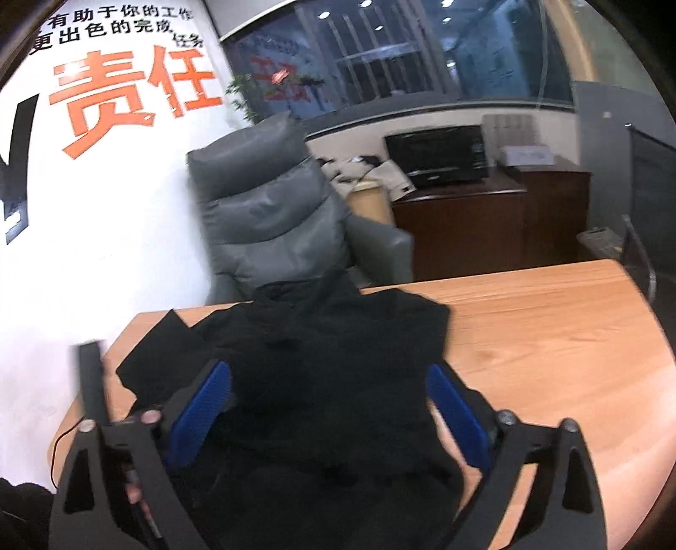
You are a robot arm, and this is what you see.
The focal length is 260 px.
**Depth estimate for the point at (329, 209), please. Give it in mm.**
Maybe 1117 millimeters.

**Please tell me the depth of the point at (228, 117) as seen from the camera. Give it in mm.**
It's about 1312 millimeters away.

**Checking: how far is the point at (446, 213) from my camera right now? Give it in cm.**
Approximately 115.8 centimeters.

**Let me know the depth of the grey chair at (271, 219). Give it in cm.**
105.7 centimeters or so.

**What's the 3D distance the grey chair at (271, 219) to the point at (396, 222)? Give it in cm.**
Around 62.9 centimeters, point to point.

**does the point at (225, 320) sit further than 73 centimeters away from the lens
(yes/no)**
no

